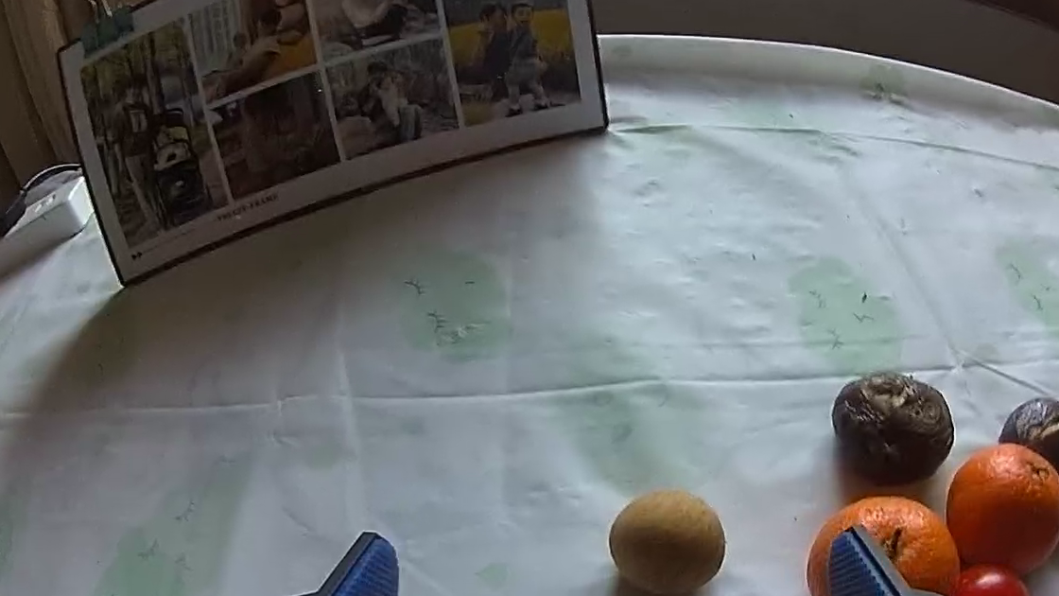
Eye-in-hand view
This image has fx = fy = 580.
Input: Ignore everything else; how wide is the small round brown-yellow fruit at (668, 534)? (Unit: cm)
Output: 2.8
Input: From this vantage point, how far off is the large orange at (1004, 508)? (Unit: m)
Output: 0.127
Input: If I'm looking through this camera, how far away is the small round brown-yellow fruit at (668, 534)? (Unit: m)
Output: 0.133
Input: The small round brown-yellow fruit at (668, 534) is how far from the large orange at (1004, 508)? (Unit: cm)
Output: 9.2
